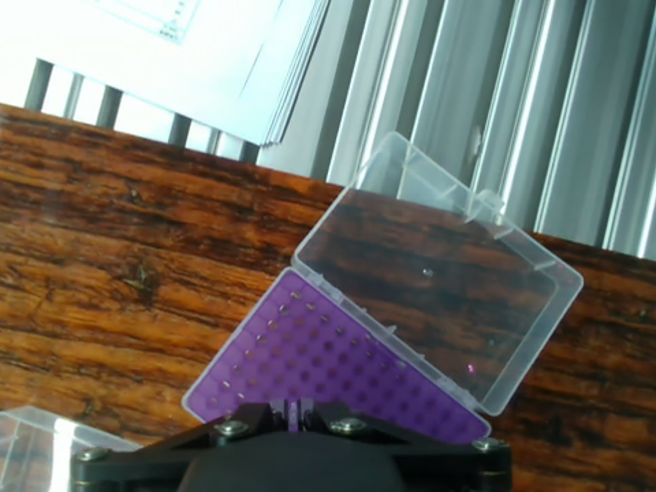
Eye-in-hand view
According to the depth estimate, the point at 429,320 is 336 millimeters from the camera.
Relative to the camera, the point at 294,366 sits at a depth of 288 millimeters.
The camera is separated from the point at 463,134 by 345 millimeters.
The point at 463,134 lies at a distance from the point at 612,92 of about 87 millimeters.
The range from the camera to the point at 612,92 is 352 millimeters.
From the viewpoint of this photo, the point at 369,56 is 342 millimeters away.
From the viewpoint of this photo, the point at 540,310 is 340 millimeters away.
